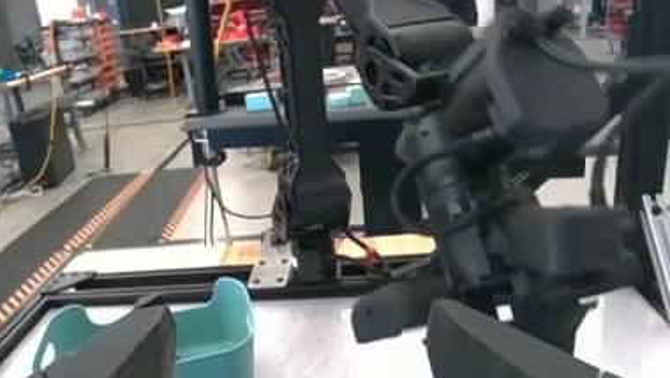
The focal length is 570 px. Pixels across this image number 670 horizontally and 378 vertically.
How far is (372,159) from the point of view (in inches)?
42.85

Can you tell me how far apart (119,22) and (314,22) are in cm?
530.9

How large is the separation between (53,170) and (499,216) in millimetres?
4493

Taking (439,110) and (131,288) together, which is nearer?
(439,110)

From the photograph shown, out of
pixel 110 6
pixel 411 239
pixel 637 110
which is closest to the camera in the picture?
pixel 637 110

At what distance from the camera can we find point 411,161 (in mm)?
387

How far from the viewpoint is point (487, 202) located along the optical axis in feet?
1.17

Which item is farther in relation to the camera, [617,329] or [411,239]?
[411,239]

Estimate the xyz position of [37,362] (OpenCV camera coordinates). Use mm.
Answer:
(-278, 163, 493)

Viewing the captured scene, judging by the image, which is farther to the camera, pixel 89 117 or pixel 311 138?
pixel 89 117

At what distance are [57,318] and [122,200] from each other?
10.999 ft

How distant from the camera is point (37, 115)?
414.9 centimetres

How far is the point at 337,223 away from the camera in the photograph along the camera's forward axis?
696 mm

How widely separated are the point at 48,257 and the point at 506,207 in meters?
3.14

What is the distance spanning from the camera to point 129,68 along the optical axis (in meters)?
5.51

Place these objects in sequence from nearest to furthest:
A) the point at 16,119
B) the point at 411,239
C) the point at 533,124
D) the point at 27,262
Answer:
the point at 533,124 → the point at 411,239 → the point at 27,262 → the point at 16,119

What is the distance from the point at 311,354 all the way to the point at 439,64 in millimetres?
340

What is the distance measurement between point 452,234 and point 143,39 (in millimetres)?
5692

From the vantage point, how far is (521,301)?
35.7 cm

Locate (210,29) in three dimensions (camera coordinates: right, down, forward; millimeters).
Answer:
(-234, -298, 1063)

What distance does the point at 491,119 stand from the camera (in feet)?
1.06

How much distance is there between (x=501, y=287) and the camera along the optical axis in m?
0.36

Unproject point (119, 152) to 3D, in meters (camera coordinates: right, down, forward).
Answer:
(-1.853, -0.314, 4.724)
